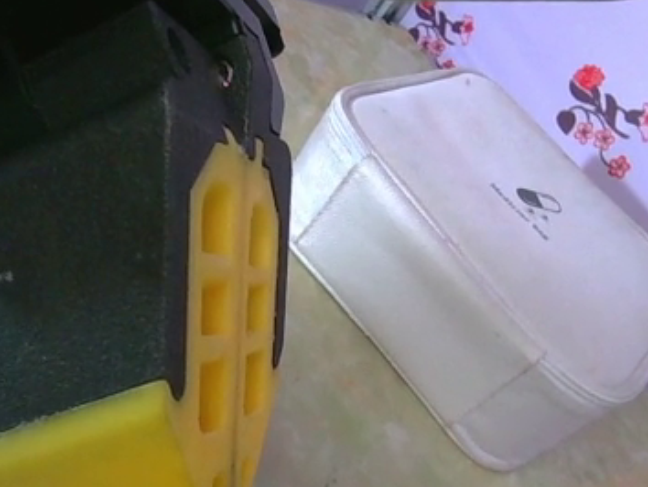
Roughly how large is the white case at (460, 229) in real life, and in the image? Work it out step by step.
True size ≈ 24.6 cm
Endpoints: (342, 91), (612, 407)
Size in pixels = √((612 - 342)² + (407 - 91)²) = 416 px
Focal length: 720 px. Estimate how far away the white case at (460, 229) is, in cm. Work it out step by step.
Distance from the camera = focal length · true size / size in pixels = 720 · 24.6 / 416 = 42.6 cm
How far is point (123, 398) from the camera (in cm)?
8.5
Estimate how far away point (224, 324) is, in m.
0.102
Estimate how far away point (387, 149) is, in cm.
43.3
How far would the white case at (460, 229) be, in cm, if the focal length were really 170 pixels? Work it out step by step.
Distance from the camera = focal length · true size / size in pixels = 170 · 24.6 / 416 = 10.1 cm
